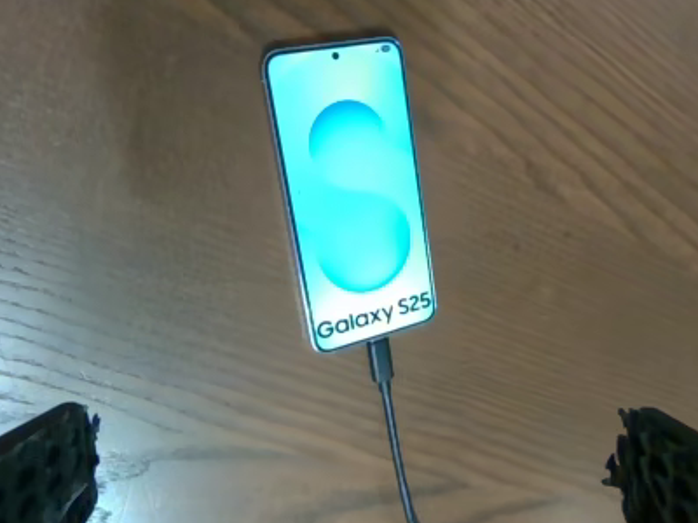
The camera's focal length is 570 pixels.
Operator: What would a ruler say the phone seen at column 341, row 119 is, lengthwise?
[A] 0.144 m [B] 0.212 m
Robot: A
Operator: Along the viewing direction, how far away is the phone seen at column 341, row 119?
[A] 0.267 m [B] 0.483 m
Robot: A
